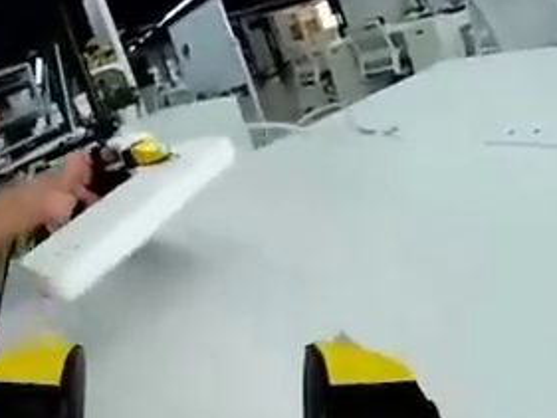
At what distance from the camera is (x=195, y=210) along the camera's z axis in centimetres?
57.5

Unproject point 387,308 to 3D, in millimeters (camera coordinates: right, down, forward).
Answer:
(74, 66, 268)

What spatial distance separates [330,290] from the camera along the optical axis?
1.015 feet

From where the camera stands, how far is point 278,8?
5316 millimetres

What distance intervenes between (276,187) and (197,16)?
7.883 ft

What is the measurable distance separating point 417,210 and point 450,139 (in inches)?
7.63

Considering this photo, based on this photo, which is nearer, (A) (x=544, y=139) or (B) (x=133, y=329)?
(B) (x=133, y=329)

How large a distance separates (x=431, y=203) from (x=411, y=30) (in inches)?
137.08

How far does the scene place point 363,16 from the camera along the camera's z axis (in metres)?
6.018

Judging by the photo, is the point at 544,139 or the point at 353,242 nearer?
the point at 353,242

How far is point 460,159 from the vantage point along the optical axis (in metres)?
0.451

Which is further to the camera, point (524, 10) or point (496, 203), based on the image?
point (524, 10)

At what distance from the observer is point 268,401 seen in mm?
221

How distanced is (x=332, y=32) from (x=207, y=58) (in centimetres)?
354.8

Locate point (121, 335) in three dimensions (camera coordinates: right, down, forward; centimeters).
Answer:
(-12.6, 11.0, 32.2)

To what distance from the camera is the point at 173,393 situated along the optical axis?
0.795 ft

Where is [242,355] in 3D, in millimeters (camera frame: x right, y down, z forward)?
(-20, 97, 265)

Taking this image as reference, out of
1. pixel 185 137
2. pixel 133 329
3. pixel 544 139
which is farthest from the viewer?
pixel 185 137

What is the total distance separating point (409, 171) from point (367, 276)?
206 mm

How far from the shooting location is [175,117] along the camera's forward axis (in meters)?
2.303

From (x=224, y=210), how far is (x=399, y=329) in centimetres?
33.9

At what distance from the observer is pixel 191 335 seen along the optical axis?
302 mm

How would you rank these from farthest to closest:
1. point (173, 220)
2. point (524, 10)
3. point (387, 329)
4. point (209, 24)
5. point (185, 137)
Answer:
point (209, 24) → point (185, 137) → point (524, 10) → point (173, 220) → point (387, 329)
